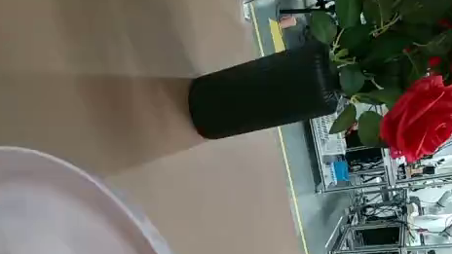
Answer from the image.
The black vase at (290, 86) has a width of 89 millimeters.
End to end, the black vase at (290, 86) spans about 201 millimeters.
The camera sees the black vase at (290, 86) at a depth of 461 millimeters.
